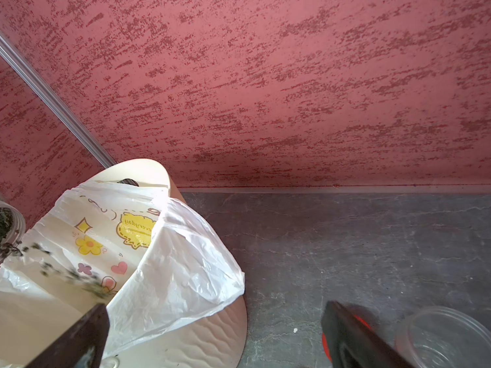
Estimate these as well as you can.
**Question:** Ignoring left-right and up-down, how far ahead of the fingers along the tool axis is the white printed bag located at <181, 272>, in centimetres? Digits only.
**Answer:** 8.2

**Question:** Which direction, left or right, aligns the end effector with the white printed bag located at <181, 272>?
**Answer:** left

